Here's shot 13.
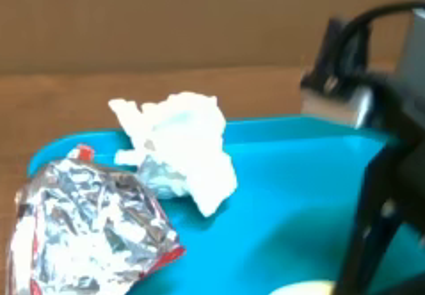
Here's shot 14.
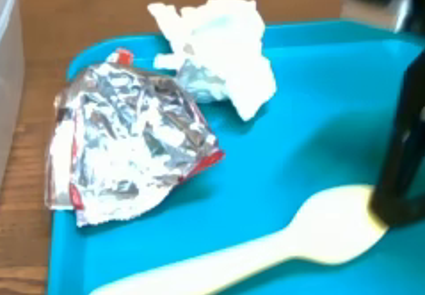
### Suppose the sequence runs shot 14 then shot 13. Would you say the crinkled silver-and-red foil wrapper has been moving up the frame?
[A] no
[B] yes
A

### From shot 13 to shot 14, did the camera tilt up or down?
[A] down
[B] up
A

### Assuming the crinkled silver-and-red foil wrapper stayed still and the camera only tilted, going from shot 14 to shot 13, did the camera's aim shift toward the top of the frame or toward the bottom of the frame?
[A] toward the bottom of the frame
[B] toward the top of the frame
B

